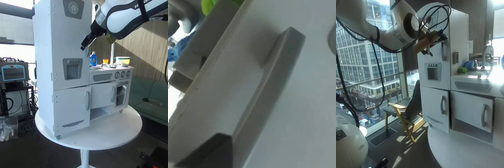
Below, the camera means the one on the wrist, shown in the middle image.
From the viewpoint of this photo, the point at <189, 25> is 43.9 centimetres away.
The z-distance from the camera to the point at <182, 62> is 22.7 centimetres.
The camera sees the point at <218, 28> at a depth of 23.4 centimetres.
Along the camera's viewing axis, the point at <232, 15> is 23.7 centimetres out.
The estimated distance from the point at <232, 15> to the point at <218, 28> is 1.5 centimetres.
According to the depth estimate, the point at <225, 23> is 23.6 centimetres from the camera.
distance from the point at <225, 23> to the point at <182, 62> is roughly 4.3 centimetres
